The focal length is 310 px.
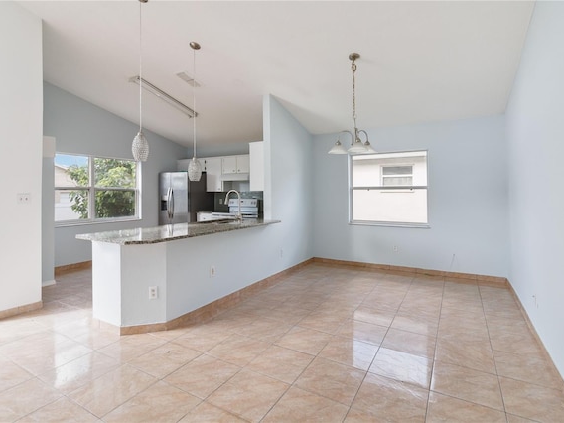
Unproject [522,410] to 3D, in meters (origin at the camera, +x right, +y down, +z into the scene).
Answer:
(1.43, 1.18, 1.82)

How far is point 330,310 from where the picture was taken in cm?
352

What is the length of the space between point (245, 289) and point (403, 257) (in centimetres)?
282

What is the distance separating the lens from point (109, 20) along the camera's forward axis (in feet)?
10.8

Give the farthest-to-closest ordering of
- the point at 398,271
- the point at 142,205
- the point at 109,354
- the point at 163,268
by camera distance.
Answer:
the point at 142,205 → the point at 398,271 → the point at 163,268 → the point at 109,354

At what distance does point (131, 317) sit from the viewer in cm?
289

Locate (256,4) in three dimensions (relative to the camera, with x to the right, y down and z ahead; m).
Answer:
(-0.23, -1.87, 2.78)

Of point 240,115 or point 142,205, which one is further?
point 142,205

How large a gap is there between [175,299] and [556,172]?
3.28 m

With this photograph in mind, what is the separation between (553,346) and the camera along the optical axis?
88.3 inches

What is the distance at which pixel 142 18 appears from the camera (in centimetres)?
317

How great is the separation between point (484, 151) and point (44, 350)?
5.75 m

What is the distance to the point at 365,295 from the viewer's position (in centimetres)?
403

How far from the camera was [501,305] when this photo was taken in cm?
363

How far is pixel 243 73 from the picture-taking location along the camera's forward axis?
401cm

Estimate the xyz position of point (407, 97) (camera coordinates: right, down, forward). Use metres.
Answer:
(1.72, -1.55, 4.21)

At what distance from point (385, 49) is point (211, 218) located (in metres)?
4.47

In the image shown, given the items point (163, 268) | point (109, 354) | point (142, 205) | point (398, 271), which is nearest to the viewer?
point (109, 354)

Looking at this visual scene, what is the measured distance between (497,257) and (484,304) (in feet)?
4.03

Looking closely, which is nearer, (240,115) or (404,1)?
(404,1)

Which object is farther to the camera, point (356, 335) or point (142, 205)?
point (142, 205)

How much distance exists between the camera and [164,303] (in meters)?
2.96

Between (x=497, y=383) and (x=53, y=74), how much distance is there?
6.42 meters
